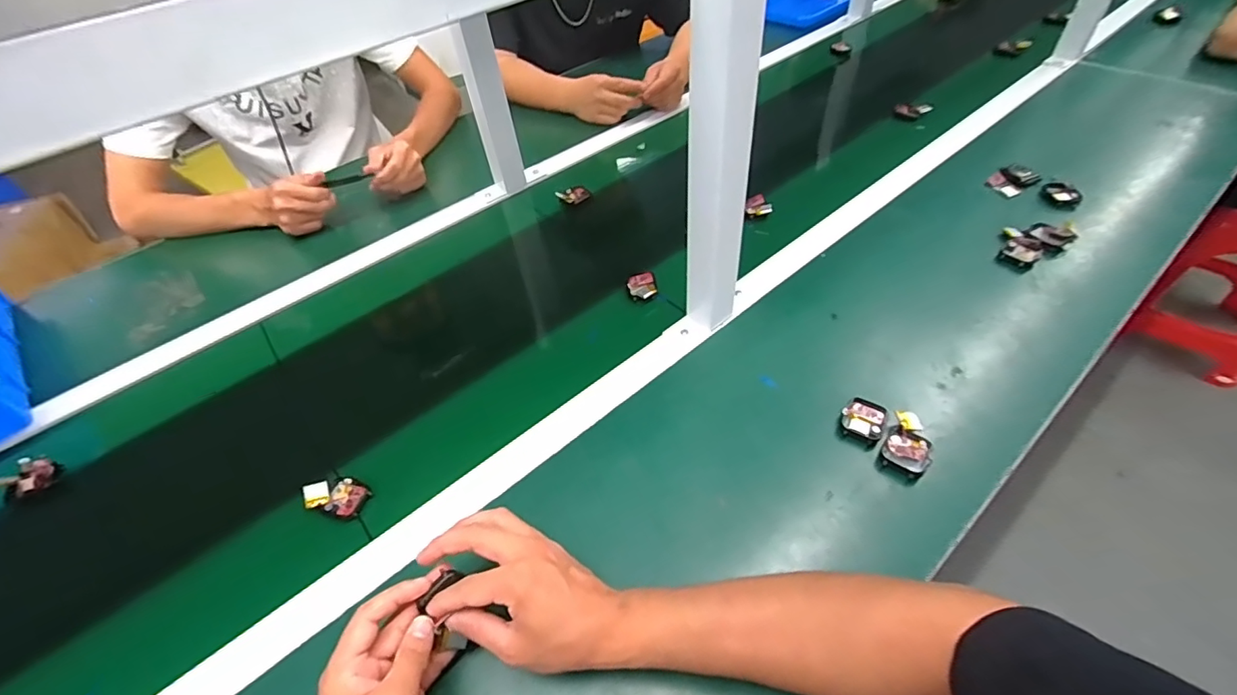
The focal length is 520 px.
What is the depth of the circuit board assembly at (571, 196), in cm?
81.8
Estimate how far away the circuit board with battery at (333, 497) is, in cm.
50.2
